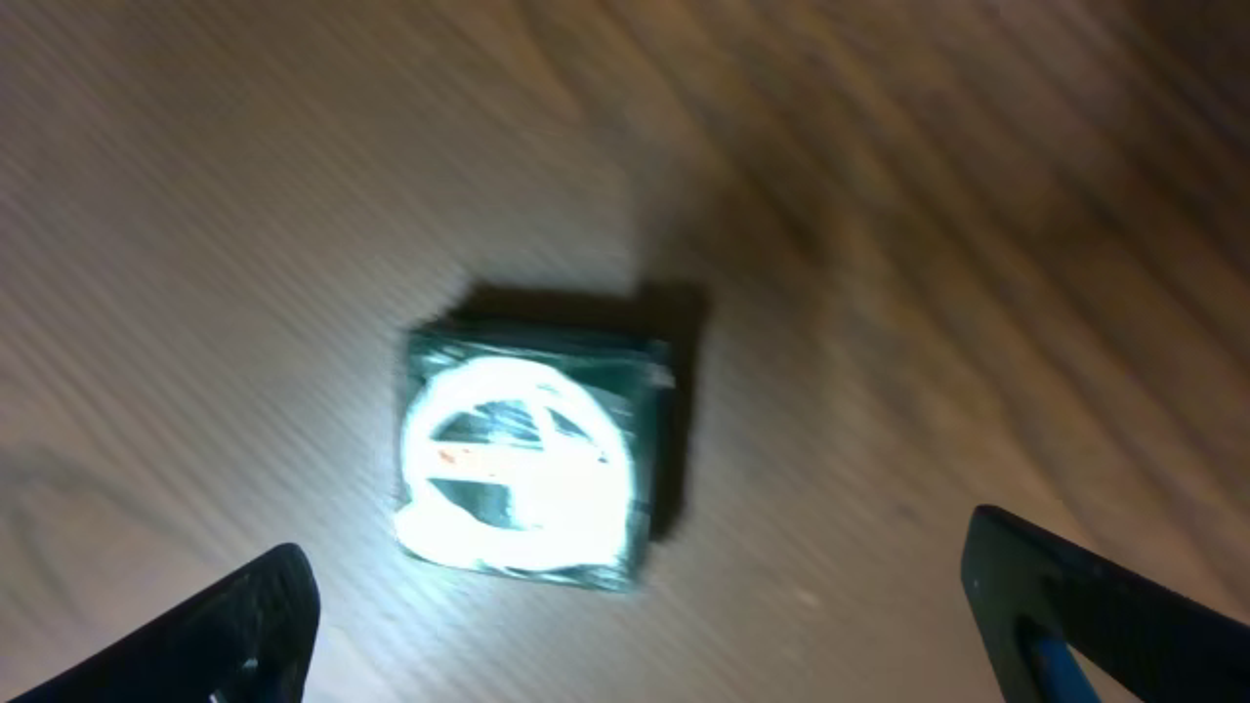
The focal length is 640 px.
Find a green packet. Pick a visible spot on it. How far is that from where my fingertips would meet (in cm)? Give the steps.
Where the fingertips would meet: pixel (618, 581), depth ≈ 9.5 cm
Green packet: pixel (532, 399), depth ≈ 14.9 cm
Forward = object depth - fingertip depth = 14.9 - 9.5 = 5.4 cm
Right of the fingertips ≈ -2.0 cm
Down from the fingertips ≈ -2.3 cm
Total distance = sqrt(forward^2 + right^2 + down^2) = sqrt(5.4^2 + (-2.0)^2 + (-2.3)^2) = 6.2 cm
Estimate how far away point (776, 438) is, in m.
0.166
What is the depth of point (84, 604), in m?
0.226
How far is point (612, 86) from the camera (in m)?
0.155
